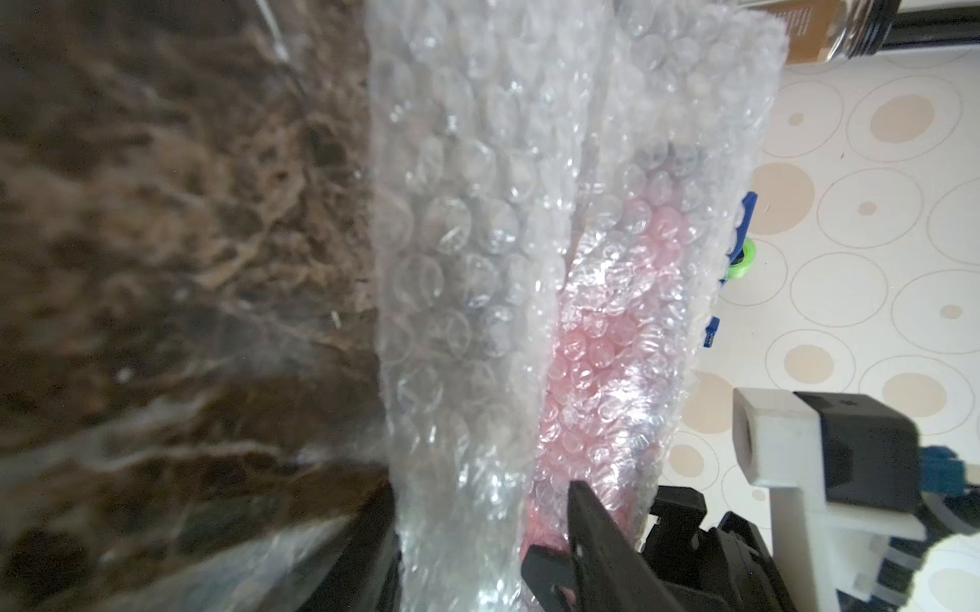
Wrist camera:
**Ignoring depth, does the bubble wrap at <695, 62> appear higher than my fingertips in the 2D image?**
yes

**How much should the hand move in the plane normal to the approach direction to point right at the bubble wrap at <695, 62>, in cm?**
6.5 centimeters to the right; 10.3 centimeters up

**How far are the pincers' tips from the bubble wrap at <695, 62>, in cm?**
roughly 13.8 centimeters

